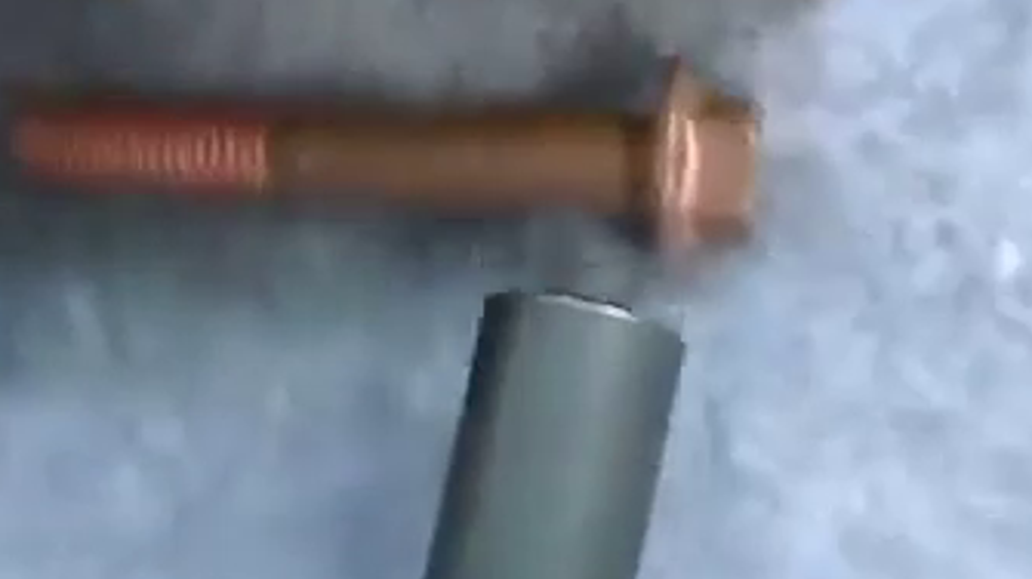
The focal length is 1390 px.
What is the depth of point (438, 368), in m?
0.147
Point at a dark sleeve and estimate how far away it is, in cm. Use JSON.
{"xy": [546, 494], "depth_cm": 11.5}
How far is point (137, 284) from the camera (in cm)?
15.1
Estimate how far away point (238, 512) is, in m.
0.149
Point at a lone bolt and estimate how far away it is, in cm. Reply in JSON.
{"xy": [371, 155], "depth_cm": 13.6}
